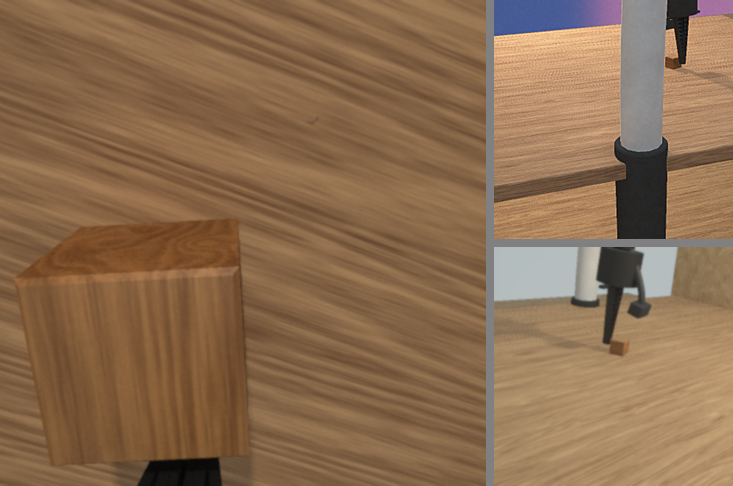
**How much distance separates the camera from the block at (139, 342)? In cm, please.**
6.3

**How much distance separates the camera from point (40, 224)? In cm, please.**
8.9

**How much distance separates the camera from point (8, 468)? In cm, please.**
10.5

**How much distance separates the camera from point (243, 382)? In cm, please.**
6.6

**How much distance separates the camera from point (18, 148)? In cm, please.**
8.5

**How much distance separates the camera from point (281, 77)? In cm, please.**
8.3

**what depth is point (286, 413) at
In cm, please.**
10.2

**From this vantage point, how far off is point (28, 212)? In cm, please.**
8.9

